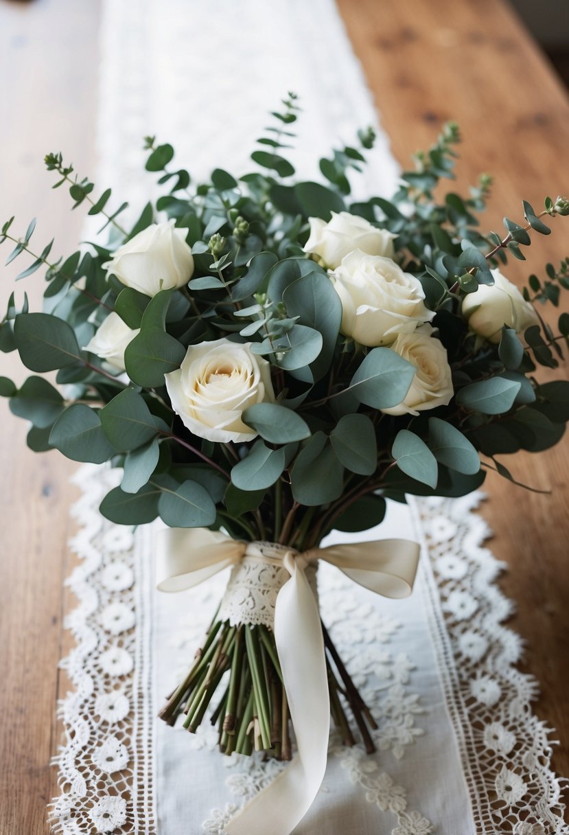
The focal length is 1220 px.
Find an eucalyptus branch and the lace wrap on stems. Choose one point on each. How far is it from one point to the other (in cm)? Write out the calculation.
Eucalyptus branch: pixel (82, 190), depth ≈ 90.1 cm
Lace wrap on stems: pixel (258, 586), depth ≈ 93.4 cm
Gap in the image plane ≈ 32.2 cm
Depth gap = 93.4 - 90.1 = 3.3 cm
Total distance = √(gap in the image plane² + depth gap²) = √(32.2² + 3.3²) = 32.4 cm
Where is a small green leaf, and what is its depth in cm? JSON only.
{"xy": [317, 474], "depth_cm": 81.7}
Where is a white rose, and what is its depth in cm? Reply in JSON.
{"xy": [219, 389], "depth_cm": 80.2}
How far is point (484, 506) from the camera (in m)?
1.180
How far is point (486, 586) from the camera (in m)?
1.099
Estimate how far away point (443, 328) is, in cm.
88.7
